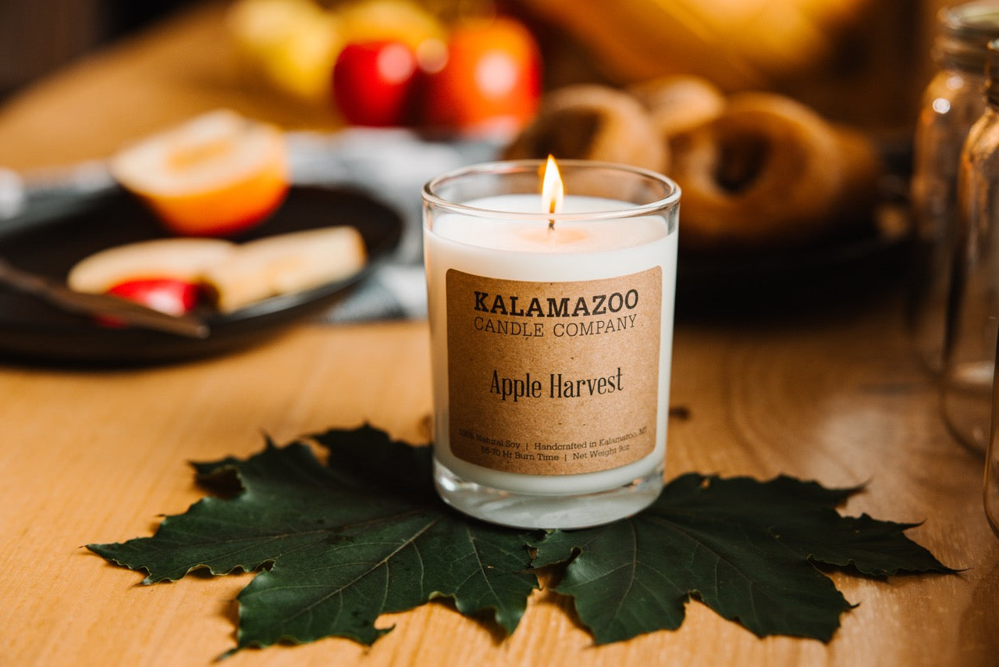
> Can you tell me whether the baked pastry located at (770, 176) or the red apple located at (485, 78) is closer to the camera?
the baked pastry
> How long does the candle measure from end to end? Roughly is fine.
Roughly 11 centimeters.
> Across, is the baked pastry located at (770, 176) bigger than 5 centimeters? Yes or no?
yes
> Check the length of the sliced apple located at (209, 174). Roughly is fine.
I make the sliced apple located at (209, 174) about 8 centimeters.
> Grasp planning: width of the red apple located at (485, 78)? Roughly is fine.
Just about 8 centimeters.
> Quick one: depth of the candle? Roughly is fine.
Depth: 44 centimeters.
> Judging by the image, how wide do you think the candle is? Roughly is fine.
Maybe 7 centimeters.
